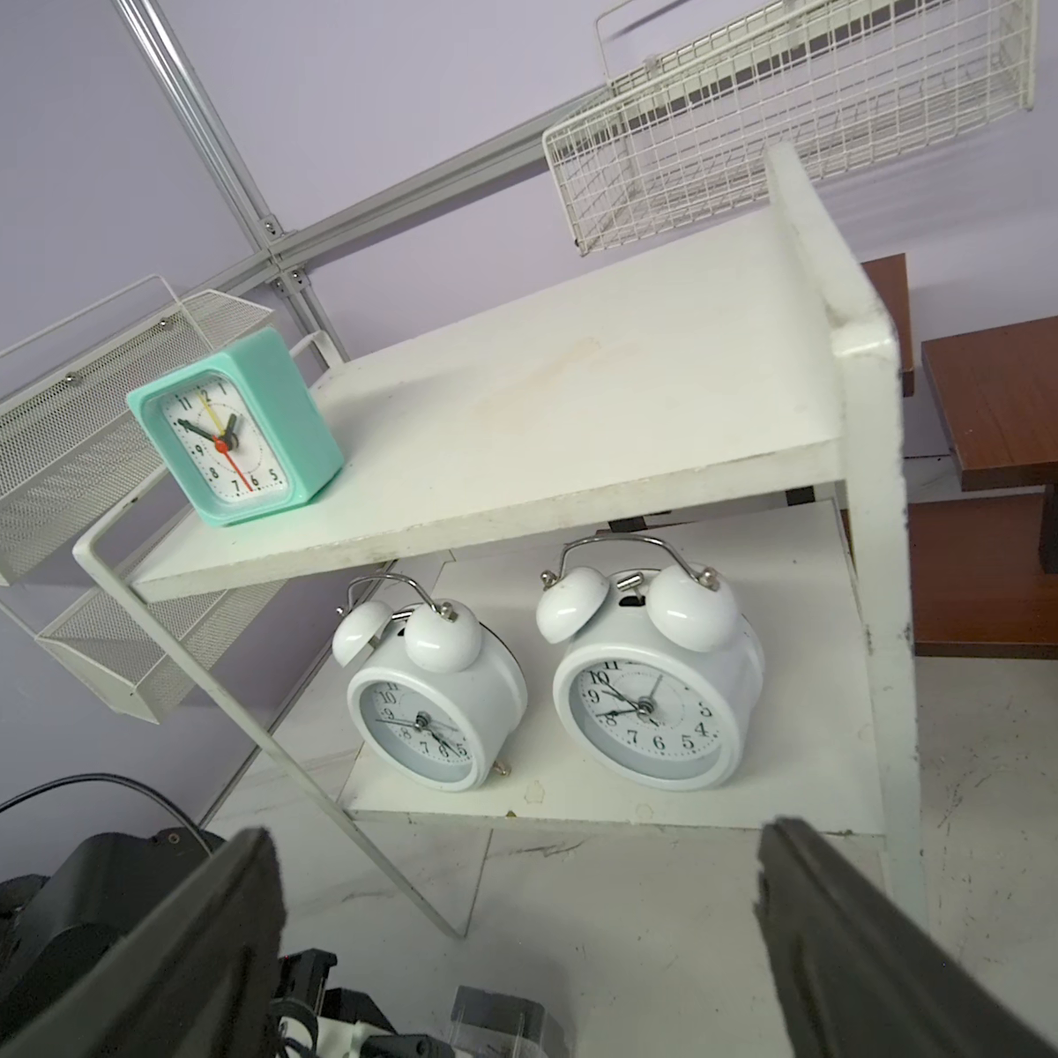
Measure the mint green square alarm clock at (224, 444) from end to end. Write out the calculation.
Real span ~ 6.7 cm
Opposite edges: (171, 472), (311, 399)
Span in pixels = sqrt((311 - 171)**2 + (472 - 399)**2) = 158 px
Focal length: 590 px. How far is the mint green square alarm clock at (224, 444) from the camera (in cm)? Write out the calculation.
Depth = focal length * real span / span in pixels = 590 * 6.7 / 158 = 25.0 cm
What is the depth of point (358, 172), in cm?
66.3
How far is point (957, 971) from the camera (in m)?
0.062
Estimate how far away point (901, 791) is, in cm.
20.5
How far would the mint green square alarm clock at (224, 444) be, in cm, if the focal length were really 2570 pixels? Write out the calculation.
Depth = focal length * real span / span in pixels = 2570 * 6.7 / 158 = 109.0 cm
